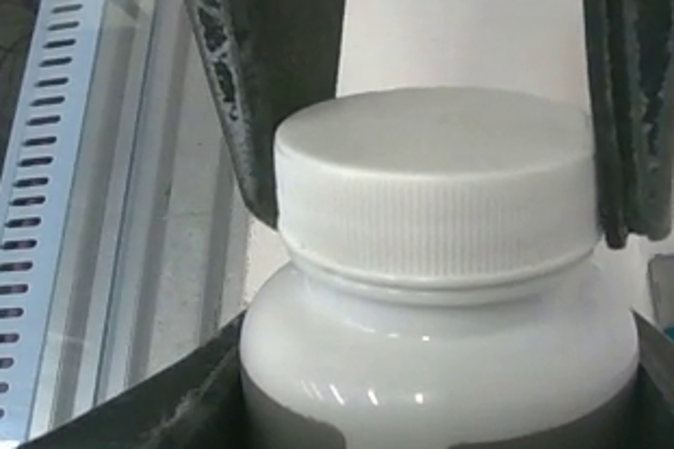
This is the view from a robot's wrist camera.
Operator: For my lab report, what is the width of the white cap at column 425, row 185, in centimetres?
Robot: about 3.7 cm
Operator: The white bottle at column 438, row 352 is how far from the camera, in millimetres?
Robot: about 95 mm
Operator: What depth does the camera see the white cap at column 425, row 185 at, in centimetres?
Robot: about 8.8 cm
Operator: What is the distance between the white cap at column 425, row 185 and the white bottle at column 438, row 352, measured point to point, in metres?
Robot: about 0.020 m
